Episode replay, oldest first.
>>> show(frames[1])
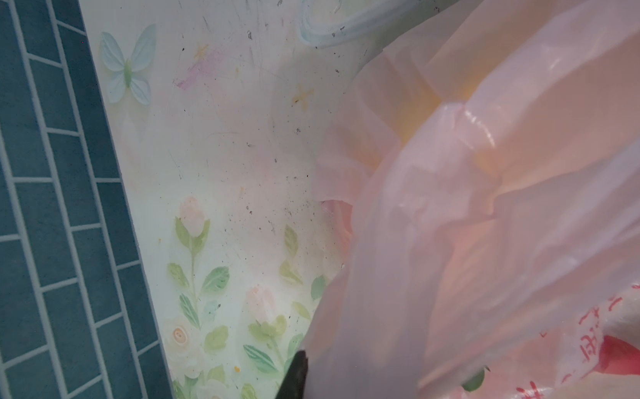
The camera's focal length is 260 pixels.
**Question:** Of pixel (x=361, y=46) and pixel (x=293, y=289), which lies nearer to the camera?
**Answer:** Pixel (x=361, y=46).

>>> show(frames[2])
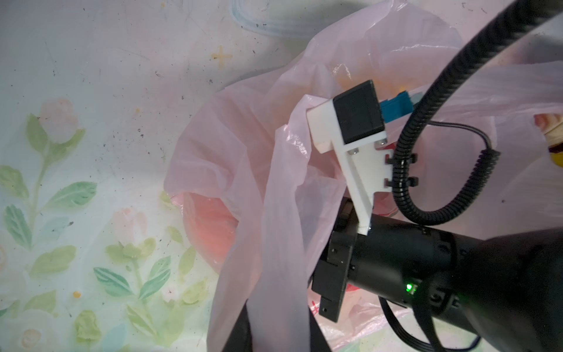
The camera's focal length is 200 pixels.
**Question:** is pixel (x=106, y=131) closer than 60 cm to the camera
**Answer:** Yep.

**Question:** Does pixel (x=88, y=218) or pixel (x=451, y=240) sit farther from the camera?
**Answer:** Pixel (x=88, y=218).

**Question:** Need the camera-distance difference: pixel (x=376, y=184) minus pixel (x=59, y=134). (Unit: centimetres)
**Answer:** -8.0 cm.

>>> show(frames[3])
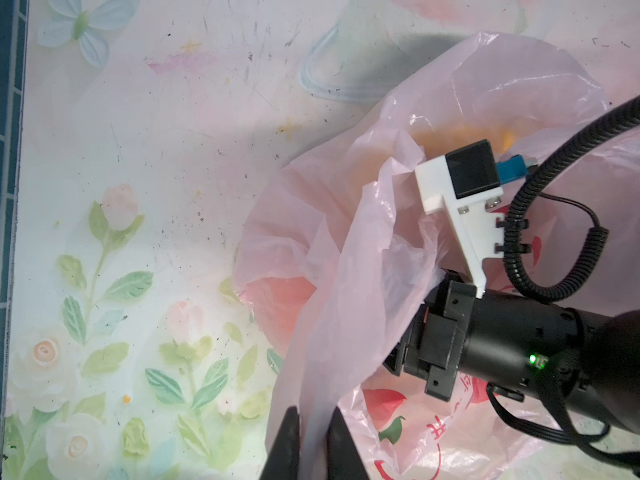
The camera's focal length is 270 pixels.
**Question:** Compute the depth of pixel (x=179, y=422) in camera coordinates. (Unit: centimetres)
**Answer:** 25.5 cm.

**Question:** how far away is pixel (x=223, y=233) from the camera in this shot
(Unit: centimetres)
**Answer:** 28.0 cm.

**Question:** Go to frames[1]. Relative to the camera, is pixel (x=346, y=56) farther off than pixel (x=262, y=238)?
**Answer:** Nope.

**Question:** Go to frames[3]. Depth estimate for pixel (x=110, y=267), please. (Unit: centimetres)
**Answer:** 27.5 cm.

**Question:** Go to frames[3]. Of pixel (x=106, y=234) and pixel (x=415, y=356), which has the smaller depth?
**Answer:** Pixel (x=415, y=356).

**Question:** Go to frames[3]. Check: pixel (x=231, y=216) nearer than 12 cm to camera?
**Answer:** Nope.

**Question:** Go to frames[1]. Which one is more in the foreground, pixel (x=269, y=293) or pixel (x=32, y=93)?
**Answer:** Pixel (x=269, y=293).

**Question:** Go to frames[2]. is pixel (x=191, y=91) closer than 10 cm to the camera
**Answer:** Nope.

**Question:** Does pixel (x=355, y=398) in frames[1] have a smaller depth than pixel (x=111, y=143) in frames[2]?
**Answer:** Yep.

